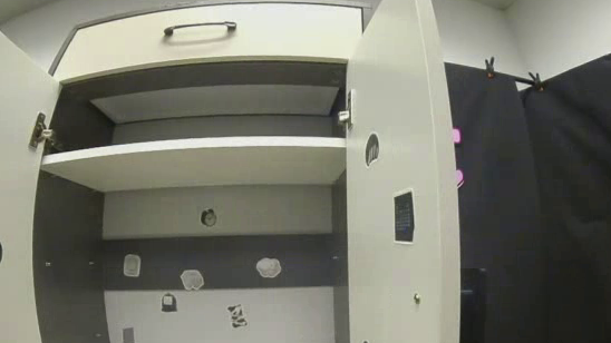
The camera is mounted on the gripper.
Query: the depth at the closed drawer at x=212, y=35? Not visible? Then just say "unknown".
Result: 507 mm
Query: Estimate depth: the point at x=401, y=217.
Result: 274 mm
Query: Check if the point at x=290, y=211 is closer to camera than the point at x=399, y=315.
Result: no
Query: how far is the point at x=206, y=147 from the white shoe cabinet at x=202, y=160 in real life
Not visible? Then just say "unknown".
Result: 72 mm
